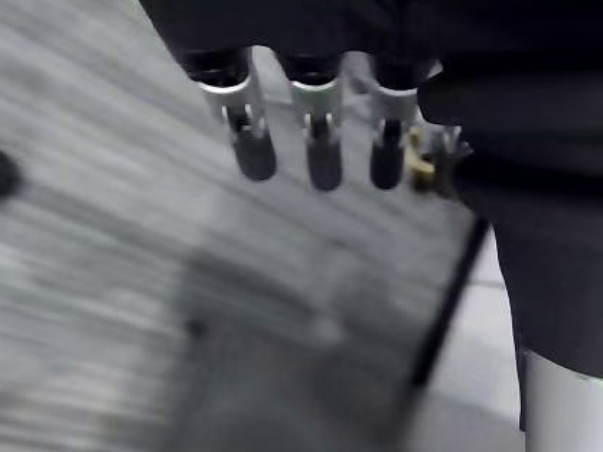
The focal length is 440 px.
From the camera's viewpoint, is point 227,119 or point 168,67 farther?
point 168,67

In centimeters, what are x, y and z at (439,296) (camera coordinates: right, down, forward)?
(29.3, 14.9, 88.7)

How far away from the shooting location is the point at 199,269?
0.682 meters

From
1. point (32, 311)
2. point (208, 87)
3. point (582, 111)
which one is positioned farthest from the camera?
point (32, 311)

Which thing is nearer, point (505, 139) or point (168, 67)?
point (505, 139)

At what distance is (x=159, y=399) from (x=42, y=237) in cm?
27.0

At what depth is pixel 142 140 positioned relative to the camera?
0.653m

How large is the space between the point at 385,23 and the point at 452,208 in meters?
0.865

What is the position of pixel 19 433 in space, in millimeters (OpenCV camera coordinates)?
(-356, 266, 587)

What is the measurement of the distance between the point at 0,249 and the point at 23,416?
213 millimetres

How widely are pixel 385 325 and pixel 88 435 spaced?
1.665ft

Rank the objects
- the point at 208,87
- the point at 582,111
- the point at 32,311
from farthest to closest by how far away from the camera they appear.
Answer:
the point at 32,311
the point at 208,87
the point at 582,111

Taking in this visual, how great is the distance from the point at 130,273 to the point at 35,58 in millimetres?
285

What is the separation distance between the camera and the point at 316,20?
3.43 inches

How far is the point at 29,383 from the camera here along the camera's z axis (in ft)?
1.949

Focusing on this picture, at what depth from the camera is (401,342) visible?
845mm

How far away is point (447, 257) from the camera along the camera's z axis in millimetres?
891

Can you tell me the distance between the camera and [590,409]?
78mm

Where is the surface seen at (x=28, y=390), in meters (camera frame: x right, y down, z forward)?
(-0.345, 0.212, 0.593)

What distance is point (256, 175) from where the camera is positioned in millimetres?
183

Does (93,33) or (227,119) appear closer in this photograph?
(227,119)

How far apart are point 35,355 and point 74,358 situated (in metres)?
0.043

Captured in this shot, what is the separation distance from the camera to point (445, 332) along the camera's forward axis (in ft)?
2.610
